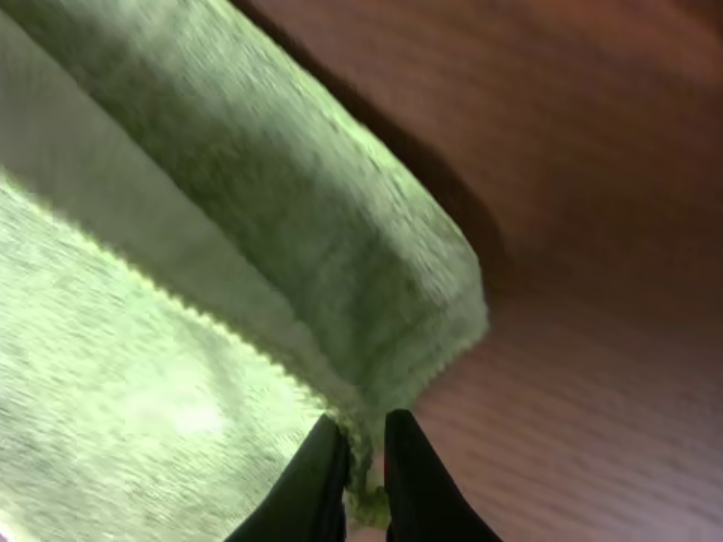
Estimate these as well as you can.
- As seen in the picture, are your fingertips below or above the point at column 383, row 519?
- Above
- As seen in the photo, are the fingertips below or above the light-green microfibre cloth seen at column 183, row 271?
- Below
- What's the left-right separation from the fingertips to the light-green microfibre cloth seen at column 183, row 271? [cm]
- Left: 4.3 cm
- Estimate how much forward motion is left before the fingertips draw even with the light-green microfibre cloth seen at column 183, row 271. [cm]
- 3.4 cm
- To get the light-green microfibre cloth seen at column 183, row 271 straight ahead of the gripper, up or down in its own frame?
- Up
